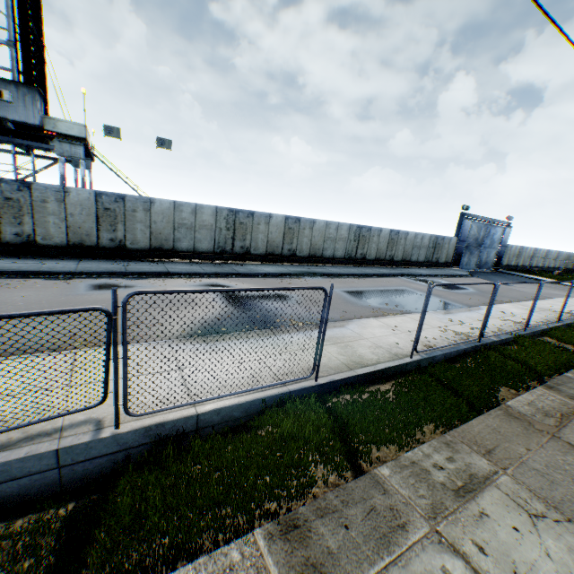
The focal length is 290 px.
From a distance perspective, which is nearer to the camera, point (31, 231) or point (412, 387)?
point (412, 387)

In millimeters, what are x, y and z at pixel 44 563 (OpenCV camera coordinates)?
(-2344, 2674, 2773)

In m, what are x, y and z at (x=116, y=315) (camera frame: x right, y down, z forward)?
(-2.32, 0.38, 3.90)

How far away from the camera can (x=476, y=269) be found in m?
35.3

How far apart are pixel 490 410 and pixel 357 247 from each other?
1890cm

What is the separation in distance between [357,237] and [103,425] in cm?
2229

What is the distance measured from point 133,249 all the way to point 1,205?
5.41 metres

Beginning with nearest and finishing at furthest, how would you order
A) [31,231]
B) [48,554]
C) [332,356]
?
[48,554] < [332,356] < [31,231]

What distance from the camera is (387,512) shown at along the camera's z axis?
3.62m

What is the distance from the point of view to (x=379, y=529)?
3402 millimetres

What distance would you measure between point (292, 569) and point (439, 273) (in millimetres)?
27531

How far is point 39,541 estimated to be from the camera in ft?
9.59

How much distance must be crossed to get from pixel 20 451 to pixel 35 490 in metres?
0.61

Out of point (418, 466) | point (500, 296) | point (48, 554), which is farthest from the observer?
point (500, 296)

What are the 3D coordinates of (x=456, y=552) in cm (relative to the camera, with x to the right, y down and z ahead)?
(194, 302, 327)

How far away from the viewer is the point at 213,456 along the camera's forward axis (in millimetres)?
4277

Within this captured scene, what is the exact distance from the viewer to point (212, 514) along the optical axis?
3414 millimetres

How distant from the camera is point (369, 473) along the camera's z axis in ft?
13.6

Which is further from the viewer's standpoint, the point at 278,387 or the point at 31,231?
the point at 31,231

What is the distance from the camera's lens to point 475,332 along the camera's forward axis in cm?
1112

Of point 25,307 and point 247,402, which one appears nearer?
point 247,402

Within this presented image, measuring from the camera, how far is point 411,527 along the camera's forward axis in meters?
3.47

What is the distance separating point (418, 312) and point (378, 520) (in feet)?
37.3
